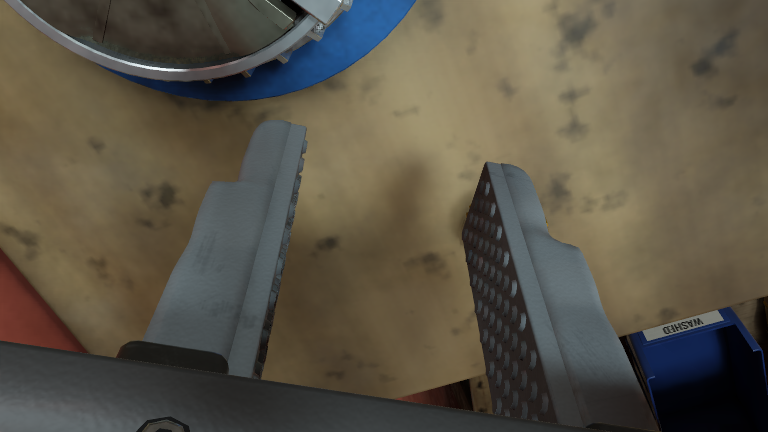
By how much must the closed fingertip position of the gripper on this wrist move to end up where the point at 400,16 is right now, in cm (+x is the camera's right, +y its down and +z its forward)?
(0.4, -5.0, 4.4)

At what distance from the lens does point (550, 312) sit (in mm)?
106

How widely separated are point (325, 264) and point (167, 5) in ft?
0.426

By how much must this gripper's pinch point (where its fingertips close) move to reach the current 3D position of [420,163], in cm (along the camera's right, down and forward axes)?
(1.2, -1.1, 8.5)

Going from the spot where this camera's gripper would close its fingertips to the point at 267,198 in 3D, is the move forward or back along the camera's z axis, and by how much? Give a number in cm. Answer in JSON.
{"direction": "back", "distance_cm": 3.7}

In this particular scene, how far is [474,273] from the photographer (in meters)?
0.141

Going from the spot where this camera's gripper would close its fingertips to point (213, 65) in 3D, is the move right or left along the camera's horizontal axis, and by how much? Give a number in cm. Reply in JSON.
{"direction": "left", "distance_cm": 4.1}

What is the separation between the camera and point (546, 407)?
0.092 metres

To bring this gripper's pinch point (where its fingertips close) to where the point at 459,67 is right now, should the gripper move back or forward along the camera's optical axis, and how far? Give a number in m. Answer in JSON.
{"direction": "forward", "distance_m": 0.067}

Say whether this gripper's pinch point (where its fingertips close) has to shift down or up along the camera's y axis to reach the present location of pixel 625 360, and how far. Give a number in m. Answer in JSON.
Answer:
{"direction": "down", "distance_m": 0.029}

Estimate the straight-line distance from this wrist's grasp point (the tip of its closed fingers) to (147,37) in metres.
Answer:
0.065

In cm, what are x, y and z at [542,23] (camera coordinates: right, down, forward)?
(4.9, -5.9, 21.2)

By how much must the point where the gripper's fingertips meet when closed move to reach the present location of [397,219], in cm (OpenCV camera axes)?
(0.4, 0.9, 9.7)

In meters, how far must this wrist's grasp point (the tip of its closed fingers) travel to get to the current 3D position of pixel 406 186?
0.090

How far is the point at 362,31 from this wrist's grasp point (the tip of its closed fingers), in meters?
0.066

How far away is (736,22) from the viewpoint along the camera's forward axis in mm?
211

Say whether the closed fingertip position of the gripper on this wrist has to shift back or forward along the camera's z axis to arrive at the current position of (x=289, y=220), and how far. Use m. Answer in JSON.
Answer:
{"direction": "back", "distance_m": 0.025}

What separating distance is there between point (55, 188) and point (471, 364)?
0.175 meters

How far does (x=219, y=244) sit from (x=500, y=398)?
2.01 inches

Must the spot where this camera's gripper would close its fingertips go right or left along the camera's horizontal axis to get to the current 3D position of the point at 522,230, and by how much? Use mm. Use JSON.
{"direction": "right", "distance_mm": 25}
